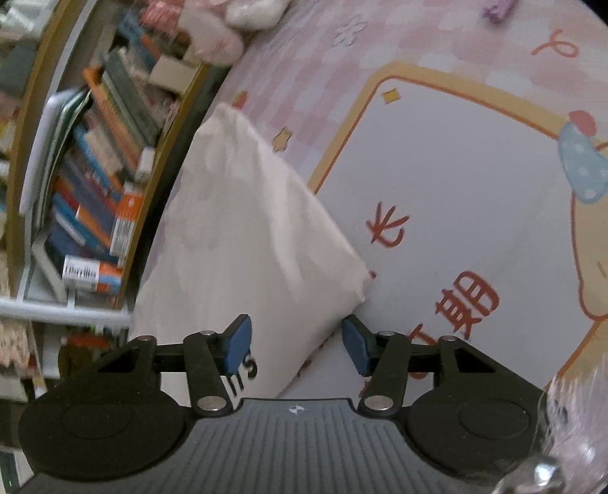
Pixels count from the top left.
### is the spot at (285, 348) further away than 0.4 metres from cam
Nope.

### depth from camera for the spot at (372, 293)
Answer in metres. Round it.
About 0.16 metres from the camera.

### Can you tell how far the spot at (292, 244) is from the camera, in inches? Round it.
About 8 inches.

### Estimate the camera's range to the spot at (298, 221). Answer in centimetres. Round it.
It's roughly 20 centimetres from the lens.

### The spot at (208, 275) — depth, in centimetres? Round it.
Maybe 31 centimetres.

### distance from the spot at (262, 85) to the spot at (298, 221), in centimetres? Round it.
Straight line: 20 centimetres.

